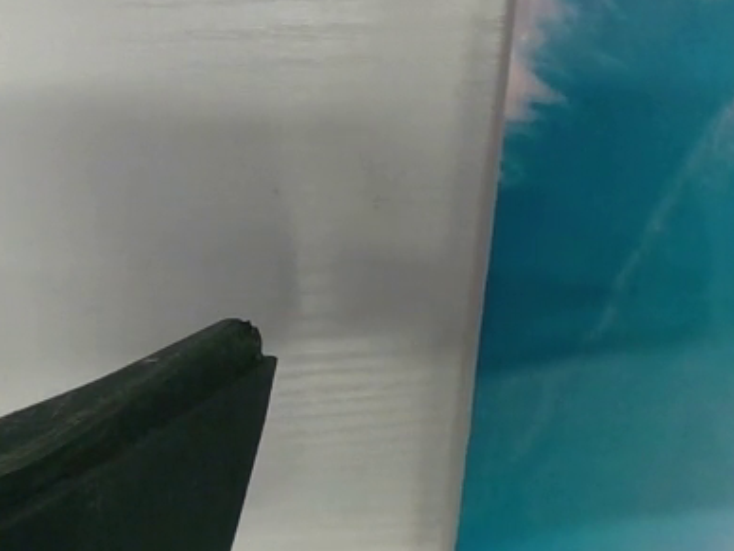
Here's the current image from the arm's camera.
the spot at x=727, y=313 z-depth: 16 centimetres
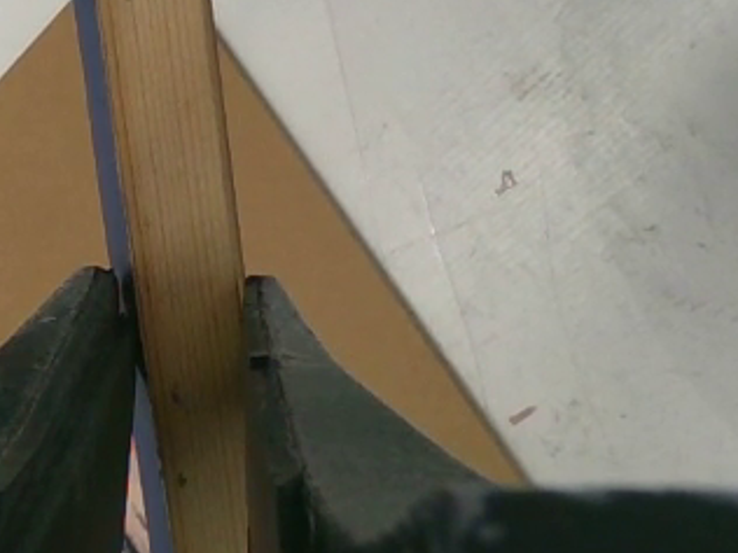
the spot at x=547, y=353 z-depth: 40 centimetres
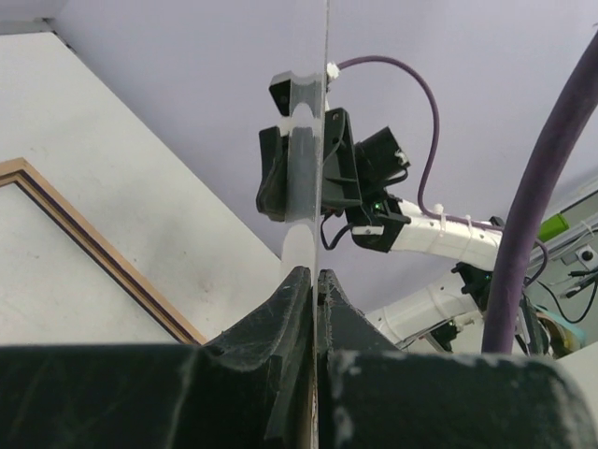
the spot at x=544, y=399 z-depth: 3 centimetres
